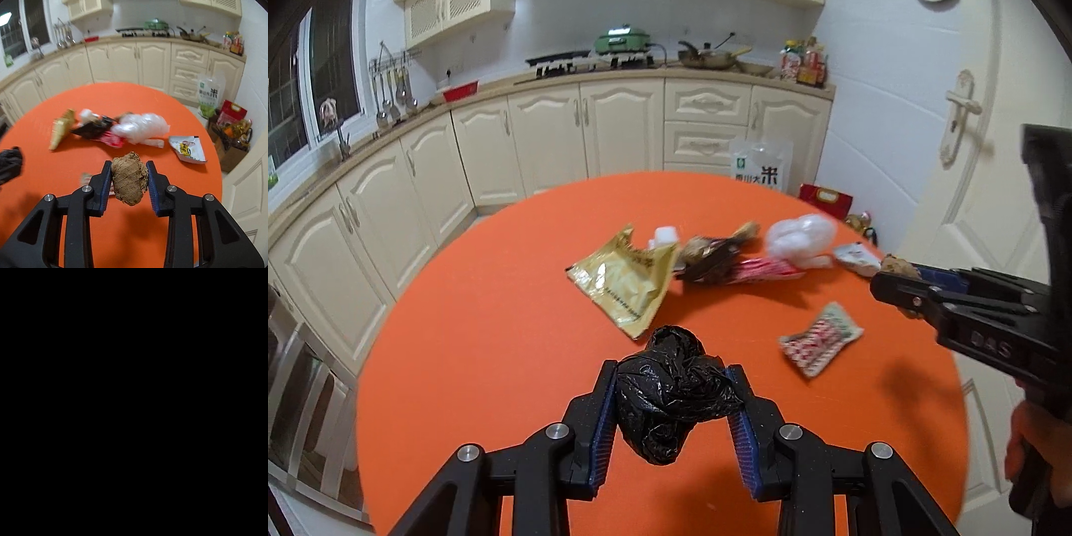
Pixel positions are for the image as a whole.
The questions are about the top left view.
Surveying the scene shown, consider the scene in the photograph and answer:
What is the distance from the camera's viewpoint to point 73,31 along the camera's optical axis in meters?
1.541

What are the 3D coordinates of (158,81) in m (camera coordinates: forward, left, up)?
(1.444, -0.300, 0.632)

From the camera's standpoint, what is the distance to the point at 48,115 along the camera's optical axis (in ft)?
0.975

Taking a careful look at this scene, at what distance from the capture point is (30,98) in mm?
1015

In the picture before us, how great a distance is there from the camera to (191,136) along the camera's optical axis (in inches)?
8.46

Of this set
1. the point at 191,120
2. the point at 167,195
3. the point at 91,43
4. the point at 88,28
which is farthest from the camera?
the point at 88,28

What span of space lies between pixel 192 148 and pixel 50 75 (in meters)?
1.600

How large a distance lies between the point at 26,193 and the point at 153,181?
225 mm

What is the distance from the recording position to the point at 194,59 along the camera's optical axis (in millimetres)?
1053

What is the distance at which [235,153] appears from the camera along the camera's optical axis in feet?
2.254

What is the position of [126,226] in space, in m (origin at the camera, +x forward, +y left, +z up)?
(0.128, 0.008, -0.116)

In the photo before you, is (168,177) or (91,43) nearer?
(168,177)

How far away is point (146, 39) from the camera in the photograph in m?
1.114

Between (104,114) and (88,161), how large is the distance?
12.0 cm

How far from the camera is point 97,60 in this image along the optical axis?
152.7cm

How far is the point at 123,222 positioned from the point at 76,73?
5.993 ft

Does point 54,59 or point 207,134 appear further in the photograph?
point 54,59
